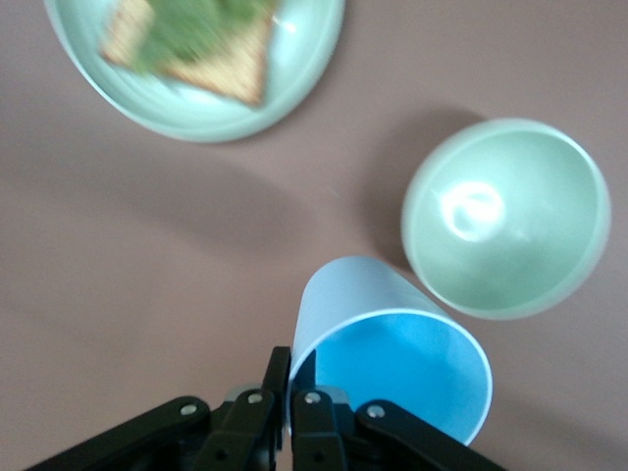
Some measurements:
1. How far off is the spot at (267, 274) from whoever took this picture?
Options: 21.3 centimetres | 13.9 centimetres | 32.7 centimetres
32.7 centimetres
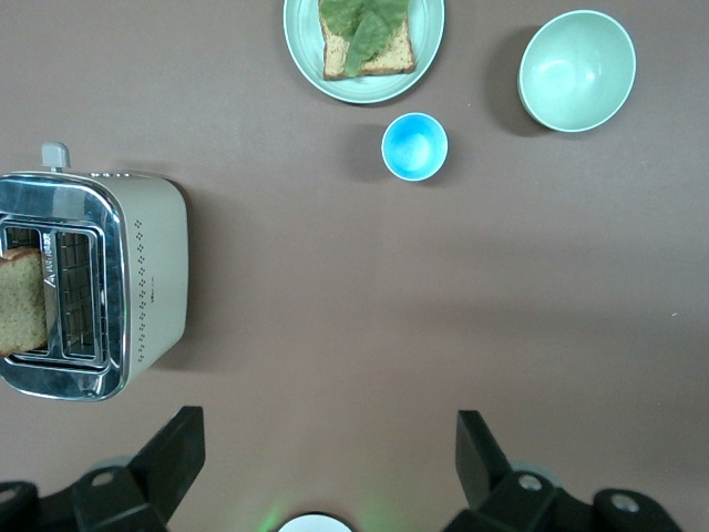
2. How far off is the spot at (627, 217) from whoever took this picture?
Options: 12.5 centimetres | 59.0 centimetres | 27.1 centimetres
59.0 centimetres
